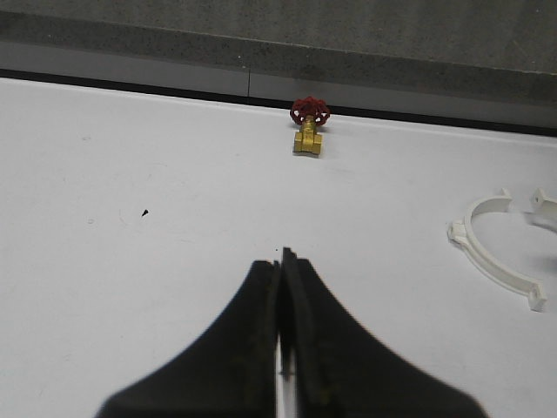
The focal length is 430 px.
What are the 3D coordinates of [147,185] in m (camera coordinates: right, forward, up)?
(-0.145, 0.470, 0.005)

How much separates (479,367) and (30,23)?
2.058ft

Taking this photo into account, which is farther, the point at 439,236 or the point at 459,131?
the point at 459,131

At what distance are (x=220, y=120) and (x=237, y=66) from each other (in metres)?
0.07

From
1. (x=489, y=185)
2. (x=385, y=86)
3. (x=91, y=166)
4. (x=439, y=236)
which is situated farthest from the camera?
(x=385, y=86)

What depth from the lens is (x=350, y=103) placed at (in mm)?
602

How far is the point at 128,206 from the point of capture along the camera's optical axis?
44.3 cm

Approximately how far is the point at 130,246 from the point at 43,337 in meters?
0.10

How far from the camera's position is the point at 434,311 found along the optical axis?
0.38 m

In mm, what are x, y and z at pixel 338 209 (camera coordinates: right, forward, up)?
(65, 467, -22)

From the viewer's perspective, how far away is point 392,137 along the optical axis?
578 mm

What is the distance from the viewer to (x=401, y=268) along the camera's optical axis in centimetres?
41.5

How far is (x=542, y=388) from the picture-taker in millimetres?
337

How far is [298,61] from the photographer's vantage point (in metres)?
0.56

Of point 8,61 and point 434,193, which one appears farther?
point 8,61

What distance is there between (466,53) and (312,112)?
0.705 ft

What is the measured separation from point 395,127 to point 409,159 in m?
0.07

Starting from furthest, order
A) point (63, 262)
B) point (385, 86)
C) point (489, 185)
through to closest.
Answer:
point (385, 86)
point (489, 185)
point (63, 262)

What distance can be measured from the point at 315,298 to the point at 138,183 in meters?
0.41

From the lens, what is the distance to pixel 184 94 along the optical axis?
609 mm

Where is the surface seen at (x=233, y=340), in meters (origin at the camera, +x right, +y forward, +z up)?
(-0.008, 0.079, -0.028)

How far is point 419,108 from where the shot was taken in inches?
23.61

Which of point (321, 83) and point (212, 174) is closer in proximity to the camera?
point (212, 174)
